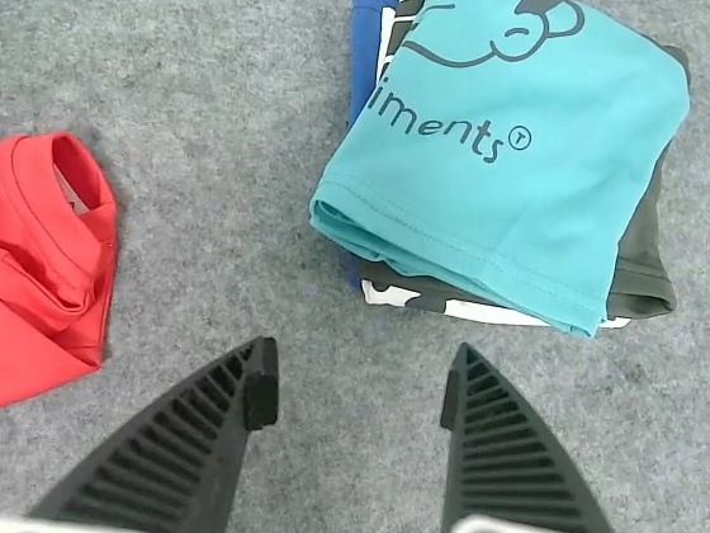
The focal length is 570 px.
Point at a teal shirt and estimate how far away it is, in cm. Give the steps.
Pixel: (509, 147)
Edges: (378, 89), (639, 198)
Span in the image = √((639 − 378)² + (198 − 89)²) = 283 px
True span ≈ 13.2 cm
Depth = focal length × true span ÷ span in the image = 570 × 13.2 ÷ 283 = 26.6 cm
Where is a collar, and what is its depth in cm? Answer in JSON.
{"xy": [76, 179], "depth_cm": 27.9}
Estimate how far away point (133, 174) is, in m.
0.296
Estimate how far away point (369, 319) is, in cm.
30.4
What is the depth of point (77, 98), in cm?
29.9
